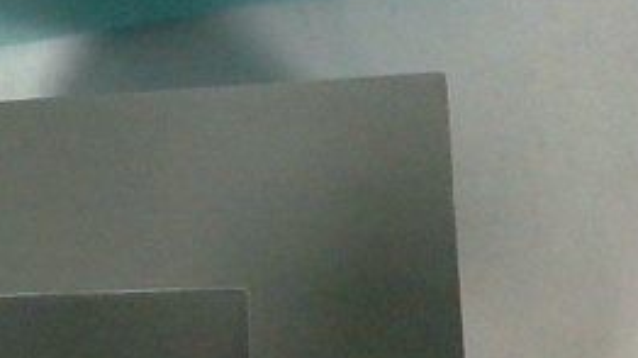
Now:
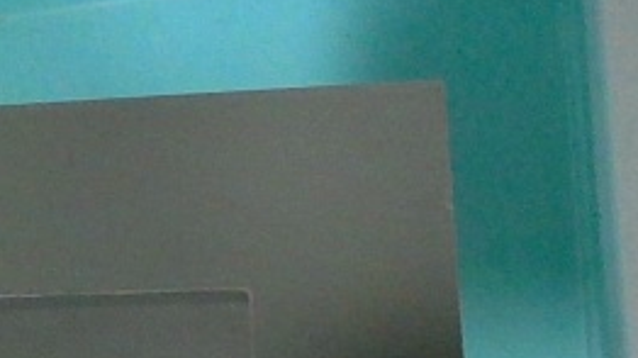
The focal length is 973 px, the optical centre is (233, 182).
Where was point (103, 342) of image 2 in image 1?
moved
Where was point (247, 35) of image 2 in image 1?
out of view
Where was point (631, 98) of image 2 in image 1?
out of view
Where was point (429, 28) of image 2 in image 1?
out of view
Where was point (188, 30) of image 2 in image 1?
out of view
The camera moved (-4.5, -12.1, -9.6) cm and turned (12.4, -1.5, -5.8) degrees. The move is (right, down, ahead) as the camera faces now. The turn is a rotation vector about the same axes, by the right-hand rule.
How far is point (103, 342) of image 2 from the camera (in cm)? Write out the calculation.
In image 1: it moved, so can't triangulate
Depth ≈ 10.5 cm
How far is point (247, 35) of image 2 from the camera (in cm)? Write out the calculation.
In image 1: out of view, so can't triangulate
Depth ≈ 36.7 cm
